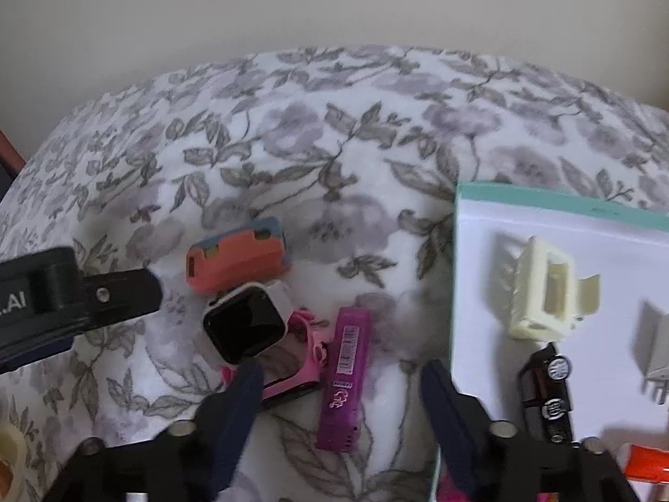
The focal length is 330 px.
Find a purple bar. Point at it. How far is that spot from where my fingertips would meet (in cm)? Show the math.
Where the fingertips would meet: at (341, 368), depth ≈ 12.9 cm
Purple bar: at (345, 377), depth ≈ 16.8 cm
Forward = object depth − fingertip depth = 16.8 − 12.9 = 3.9 cm
Right of the fingertips ≈ 0.2 cm
Down from the fingertips ≈ 1.6 cm
Total distance = √(forward² + right² + down²) = √(3.9² + 0.2² + 1.6²) = 4.2 cm
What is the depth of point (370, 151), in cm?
25.2
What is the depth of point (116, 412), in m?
0.186
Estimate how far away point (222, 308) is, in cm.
15.3
